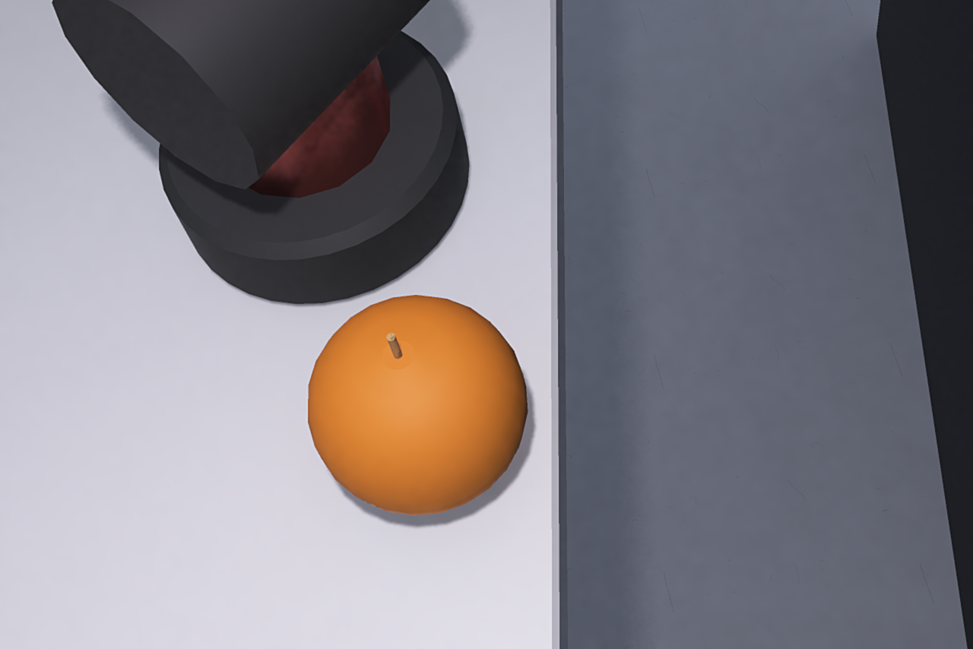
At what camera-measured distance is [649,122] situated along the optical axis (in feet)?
5.376

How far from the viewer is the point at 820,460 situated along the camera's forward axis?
1.408 metres

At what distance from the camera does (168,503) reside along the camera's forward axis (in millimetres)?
469

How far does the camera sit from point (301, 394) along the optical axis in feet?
1.583

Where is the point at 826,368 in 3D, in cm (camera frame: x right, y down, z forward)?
(33.3, 4.3, 145.6)

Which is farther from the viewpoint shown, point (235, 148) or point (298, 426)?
point (298, 426)

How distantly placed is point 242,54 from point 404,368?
9.6 centimetres

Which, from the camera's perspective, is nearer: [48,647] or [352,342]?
[352,342]

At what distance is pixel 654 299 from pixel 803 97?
0.987 ft

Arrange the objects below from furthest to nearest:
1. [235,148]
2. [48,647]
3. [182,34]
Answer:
[48,647]
[235,148]
[182,34]

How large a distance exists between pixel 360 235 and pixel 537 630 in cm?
13.5

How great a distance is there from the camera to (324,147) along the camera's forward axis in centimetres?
46.2

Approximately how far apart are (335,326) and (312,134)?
0.232 ft

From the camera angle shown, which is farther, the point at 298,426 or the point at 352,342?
the point at 298,426

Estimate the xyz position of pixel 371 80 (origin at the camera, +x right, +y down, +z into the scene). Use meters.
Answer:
(-0.036, -0.076, 0.464)

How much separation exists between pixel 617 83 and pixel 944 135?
483mm

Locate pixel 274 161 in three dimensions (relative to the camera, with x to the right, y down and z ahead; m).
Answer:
(-0.061, -0.047, 0.430)

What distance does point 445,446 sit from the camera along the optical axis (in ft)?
1.348

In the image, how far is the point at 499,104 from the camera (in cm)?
53.2

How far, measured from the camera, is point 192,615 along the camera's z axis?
1.473 ft

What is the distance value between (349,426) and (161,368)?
0.108m

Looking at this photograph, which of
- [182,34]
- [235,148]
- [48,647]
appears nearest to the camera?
[182,34]

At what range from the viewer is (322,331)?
1.620 ft
